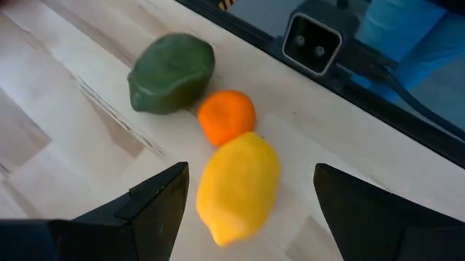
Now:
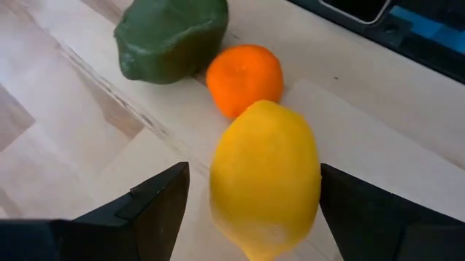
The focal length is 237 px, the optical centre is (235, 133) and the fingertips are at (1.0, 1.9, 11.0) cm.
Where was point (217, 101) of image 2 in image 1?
[206, 132]
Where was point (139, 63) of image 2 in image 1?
[146, 100]
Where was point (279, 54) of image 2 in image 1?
[253, 93]
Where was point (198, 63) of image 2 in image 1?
[190, 99]
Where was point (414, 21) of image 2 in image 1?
[351, 73]
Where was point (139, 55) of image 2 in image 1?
[147, 95]
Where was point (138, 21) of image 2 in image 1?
[146, 69]
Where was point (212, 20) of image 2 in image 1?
[202, 70]
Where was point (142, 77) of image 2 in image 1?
[147, 110]
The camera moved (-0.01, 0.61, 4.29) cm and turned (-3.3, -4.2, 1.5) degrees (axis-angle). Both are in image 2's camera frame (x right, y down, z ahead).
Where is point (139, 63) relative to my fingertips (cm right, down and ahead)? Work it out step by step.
In image 1: (146, 100)
Lens distortion: small
Corrected for the turn = (146, 100) rotated by (3.3, 4.2, -1.5) degrees = (164, 89)
Shift in y = 89 - 63 = 26 px
Pixels from centre = 89 - 133 = -44 px
Depth = (focal length × move down - pixels from centre × move ahead) / shift = (237 × 0.61 - (-44) × 4.29) / 26 = (144.57 - (-188.76)) / 26 = 333.33 / 26 = 12.8 cm
Right of the camera = (x - centre x) × depth / focal length = (139 - 235) × 12.8 / 237 = -5.2 cm
Down from the camera = (y - centre y) × depth / focal length = (63 - 133) × 12.8 / 237 = -3.8 cm
From the fingertips = (right, down, depth) - fingertips = (-5.2, -3.8, 12.8) - (1.0, 1.9, 11.0) = (-6.2, -5.7, 1.8) cm
Would the fingertips close on that exact spot? no
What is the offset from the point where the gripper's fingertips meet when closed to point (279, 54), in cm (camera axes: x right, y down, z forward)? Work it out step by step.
In image 1: (253, 93)
Lens distortion: small
Corrected for the turn = (253, 93) rotated by (3.3, 4.2, -1.5) degrees = (270, 78)
Shift in y = 78 - 54 = 24 px
Pixels from centre = 78 - 133 = -55 px
Depth = (focal length × move down - pixels from centre × move ahead) / shift = (237 × 0.61 - (-55) × 4.29) / 24 = (144.57 - (-235.95)) / 24 = 380.52 / 24 = 15.9 cm
Right of the camera = (x - centre x) × depth / focal length = (279 - 235) × 15.9 / 237 = 3.0 cm
Down from the camera = (y - centre y) × depth / focal length = (54 - 133) × 15.9 / 237 = -5.3 cm
From the fingertips = (right, down, depth) - fingertips = (3.0, -5.3, 15.9) - (1.0, 1.9, 11.0) = (2.0, -7.2, 4.9) cm
Would the fingertips close on that exact spot? no
